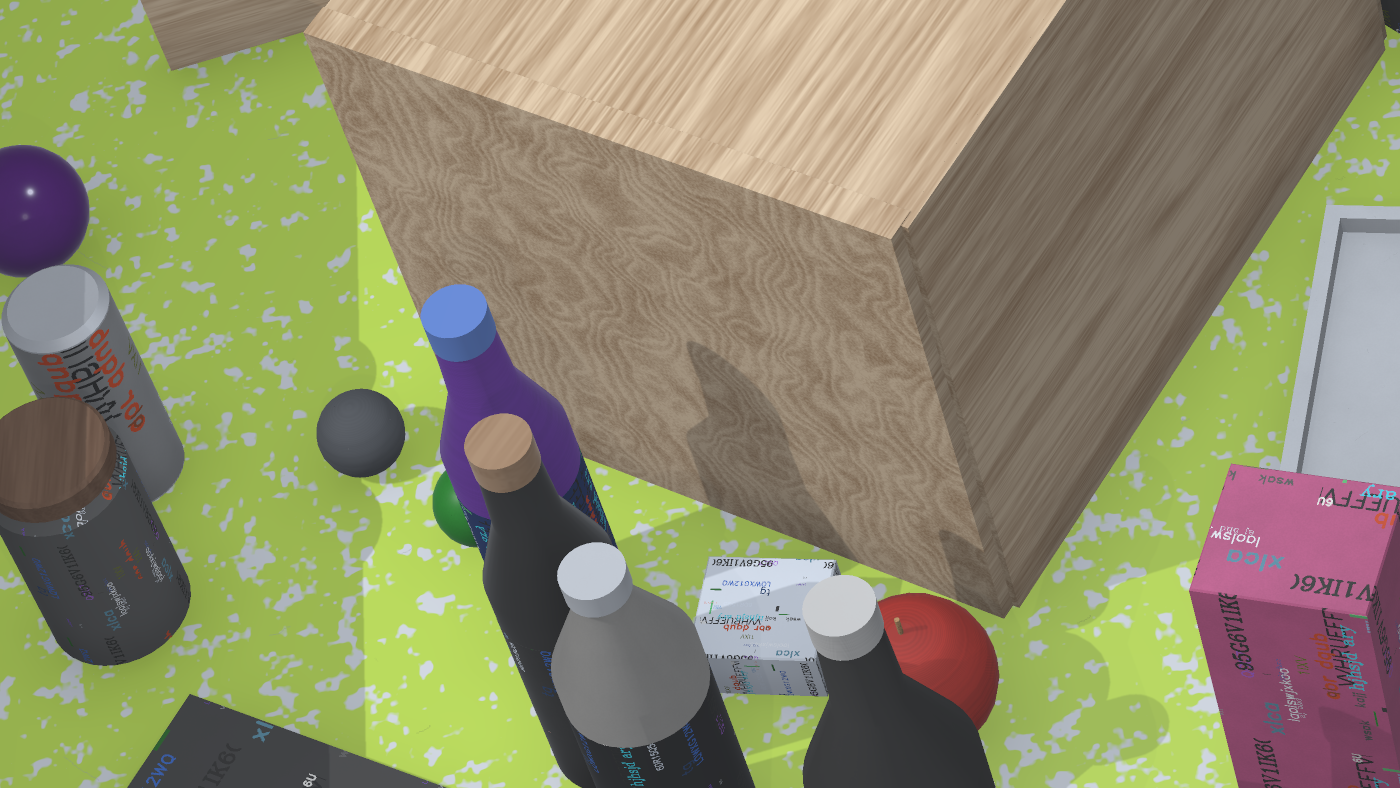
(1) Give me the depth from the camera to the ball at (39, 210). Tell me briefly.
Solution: Estimated at 2.82 metres.
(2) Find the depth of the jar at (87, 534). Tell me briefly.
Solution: Its depth is about 2.62 metres.
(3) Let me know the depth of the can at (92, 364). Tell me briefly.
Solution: Roughly 2.67 metres from the viewpoint.
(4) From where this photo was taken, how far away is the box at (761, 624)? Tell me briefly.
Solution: I'd estimate 2.60 metres.
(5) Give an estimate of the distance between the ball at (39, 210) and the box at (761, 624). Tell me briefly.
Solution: My estimate is 0.46 metres.
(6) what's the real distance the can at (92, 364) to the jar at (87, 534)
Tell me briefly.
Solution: I get 0.09 metres.
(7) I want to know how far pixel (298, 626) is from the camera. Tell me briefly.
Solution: Roughly 2.69 metres.
